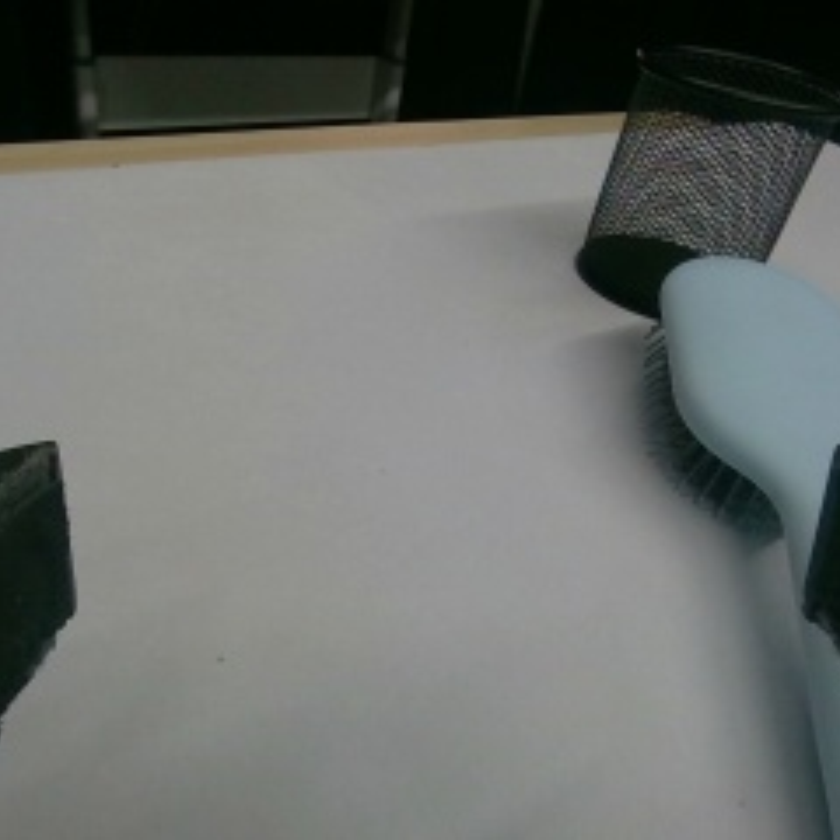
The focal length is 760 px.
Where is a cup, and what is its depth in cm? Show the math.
Location: (733, 117)
Edges: (614, 160), (788, 212)
Size in pixels = sqrt((788 - 614)**2 + (212 - 160)**2) = 182 px
Actual size ~ 7.6 cm
Distance from the camera = focal length * actual size / size in pixels = 760 * 7.6 / 182 = 31.7 cm
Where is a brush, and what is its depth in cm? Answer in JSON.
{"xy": [764, 372], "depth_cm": 24.0}
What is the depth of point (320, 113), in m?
1.93
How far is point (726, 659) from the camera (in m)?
0.20
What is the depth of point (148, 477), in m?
0.22
